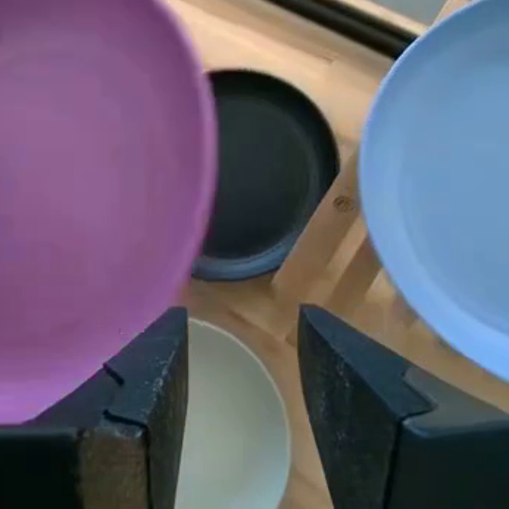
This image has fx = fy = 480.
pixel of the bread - can't see any bread
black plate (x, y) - x=268, y=171
